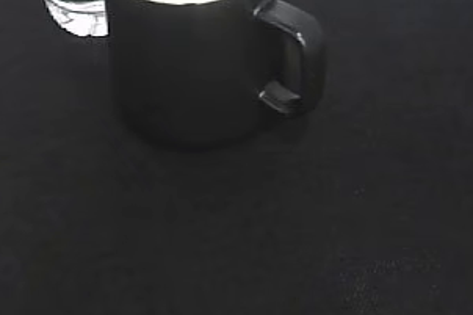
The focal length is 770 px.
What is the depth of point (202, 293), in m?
0.340
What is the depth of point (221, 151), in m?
0.390
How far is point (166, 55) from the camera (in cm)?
35.5
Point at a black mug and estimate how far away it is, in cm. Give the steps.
Position in the image: (193, 22)
Opposite edges: (109, 33), (305, 11)
Size in pixels = √((305 - 109)² + (33 - 11)²) = 197 px
Real size ≈ 9.3 cm
Distance from the camera = focal length × real size / size in pixels = 770 × 9.3 / 197 = 36.4 cm
